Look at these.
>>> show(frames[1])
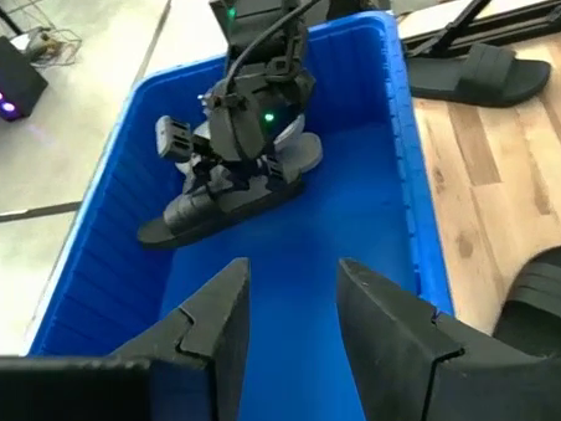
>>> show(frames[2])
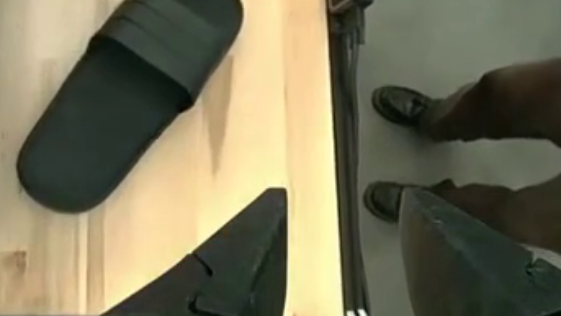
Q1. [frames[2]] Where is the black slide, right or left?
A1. Left.

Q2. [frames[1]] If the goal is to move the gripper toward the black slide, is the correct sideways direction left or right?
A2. Right.

